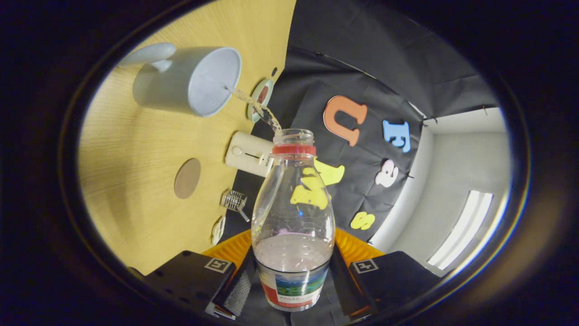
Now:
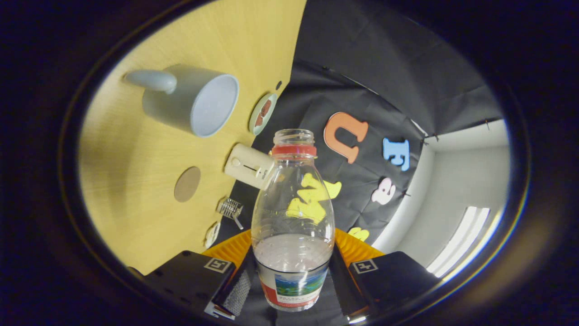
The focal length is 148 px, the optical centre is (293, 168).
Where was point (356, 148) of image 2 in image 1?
[357, 131]
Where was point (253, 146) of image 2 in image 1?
[253, 132]
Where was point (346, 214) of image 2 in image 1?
[351, 198]
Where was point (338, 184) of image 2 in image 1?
[341, 167]
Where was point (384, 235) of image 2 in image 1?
[389, 219]
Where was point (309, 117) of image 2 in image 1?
[307, 101]
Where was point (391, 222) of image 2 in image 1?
[396, 205]
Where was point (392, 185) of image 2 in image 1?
[395, 167]
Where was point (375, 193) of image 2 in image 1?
[378, 175]
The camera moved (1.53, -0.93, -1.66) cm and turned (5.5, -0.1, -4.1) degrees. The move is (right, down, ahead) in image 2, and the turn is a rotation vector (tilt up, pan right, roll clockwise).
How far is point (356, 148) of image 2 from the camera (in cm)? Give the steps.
Same point in image 1: (357, 131)
Lens distortion: too large to triangulate
Depth by eye ≈ 93.9 cm
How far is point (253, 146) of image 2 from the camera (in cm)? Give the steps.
Same point in image 1: (253, 132)
Lens distortion: too large to triangulate
Depth by eye ≈ 78.6 cm
